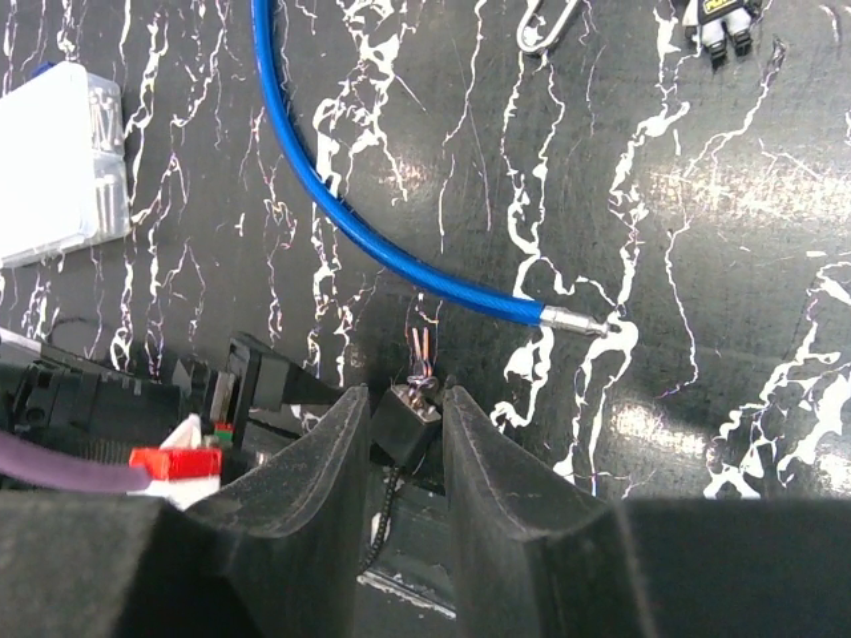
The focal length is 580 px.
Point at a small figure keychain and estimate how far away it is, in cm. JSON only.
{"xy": [710, 27], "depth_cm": 24.1}
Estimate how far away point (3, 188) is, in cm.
48.7
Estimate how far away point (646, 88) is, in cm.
26.3
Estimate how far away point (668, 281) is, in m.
0.261
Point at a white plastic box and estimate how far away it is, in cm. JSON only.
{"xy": [40, 142], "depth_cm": 46.0}
